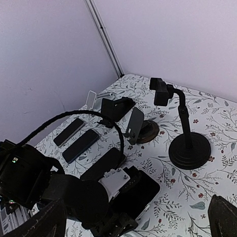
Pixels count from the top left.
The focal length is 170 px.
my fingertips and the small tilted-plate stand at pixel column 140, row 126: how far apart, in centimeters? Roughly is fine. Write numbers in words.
forty centimetres
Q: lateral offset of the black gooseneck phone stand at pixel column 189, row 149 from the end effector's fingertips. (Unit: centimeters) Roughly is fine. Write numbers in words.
fourteen centimetres to the right
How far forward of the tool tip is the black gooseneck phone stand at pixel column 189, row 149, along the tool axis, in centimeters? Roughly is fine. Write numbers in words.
twenty-nine centimetres
